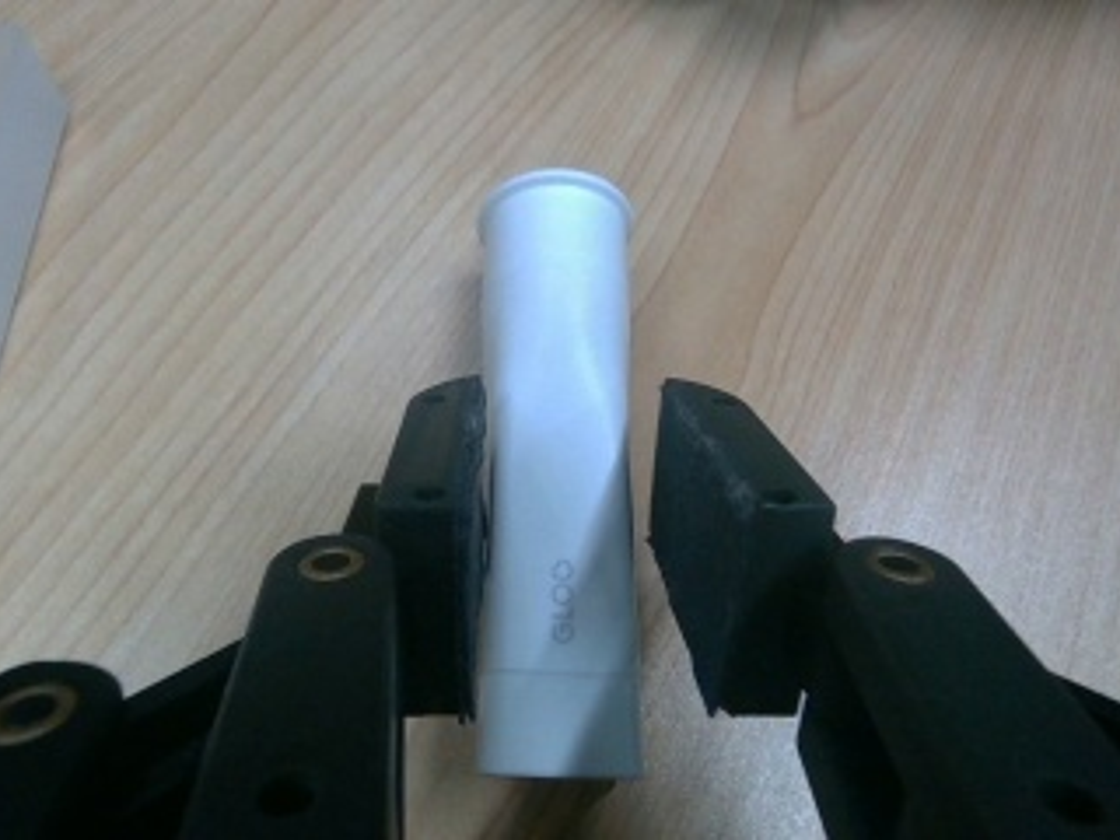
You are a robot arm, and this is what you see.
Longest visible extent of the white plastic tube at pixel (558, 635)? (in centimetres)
7.4 centimetres

